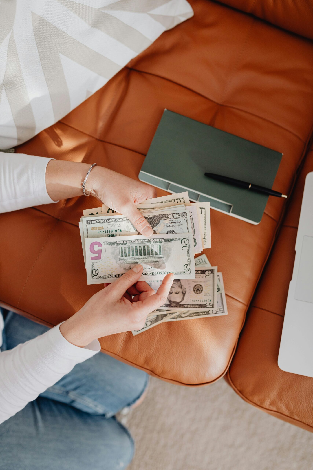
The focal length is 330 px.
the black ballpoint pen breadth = 0.9 cm
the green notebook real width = 12.1 cm
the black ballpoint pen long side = 13.6 cm
